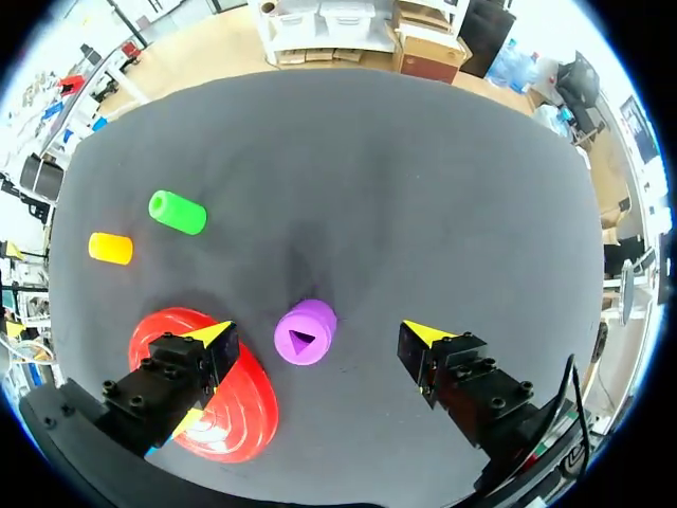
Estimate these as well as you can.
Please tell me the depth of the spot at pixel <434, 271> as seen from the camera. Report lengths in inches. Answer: Around 6.4 inches.
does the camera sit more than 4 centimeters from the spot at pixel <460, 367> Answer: Yes.
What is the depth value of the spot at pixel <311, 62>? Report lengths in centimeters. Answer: Around 108.0 centimeters.
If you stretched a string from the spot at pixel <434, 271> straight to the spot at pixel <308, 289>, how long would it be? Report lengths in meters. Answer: Around 0.101 meters.
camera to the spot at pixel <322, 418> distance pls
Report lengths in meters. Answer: Around 0.153 meters.
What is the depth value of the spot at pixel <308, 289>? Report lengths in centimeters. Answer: Around 16.9 centimeters.
